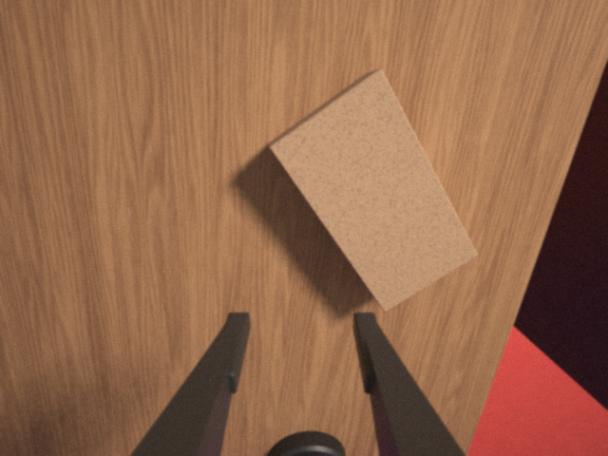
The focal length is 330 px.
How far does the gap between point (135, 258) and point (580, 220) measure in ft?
2.469

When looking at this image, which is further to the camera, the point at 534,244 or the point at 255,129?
the point at 534,244

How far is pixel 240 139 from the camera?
0.249 m

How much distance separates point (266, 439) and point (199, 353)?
0.130m

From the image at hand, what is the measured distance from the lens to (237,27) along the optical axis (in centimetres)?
22.5

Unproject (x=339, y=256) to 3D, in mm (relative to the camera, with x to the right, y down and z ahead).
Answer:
(31, 25, 290)

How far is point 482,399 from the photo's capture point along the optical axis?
1.203ft

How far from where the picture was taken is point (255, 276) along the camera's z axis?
289 millimetres

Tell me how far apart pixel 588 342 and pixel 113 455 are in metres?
0.757

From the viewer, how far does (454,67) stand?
0.247m

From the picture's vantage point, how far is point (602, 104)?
602 millimetres

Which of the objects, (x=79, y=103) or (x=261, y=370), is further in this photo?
(x=261, y=370)

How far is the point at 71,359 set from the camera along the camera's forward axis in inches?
11.78

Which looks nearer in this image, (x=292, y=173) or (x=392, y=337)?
(x=292, y=173)

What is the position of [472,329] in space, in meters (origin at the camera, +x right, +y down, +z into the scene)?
(0.167, 0.100, 0.332)

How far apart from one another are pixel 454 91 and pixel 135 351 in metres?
0.346

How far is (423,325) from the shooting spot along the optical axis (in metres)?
0.324
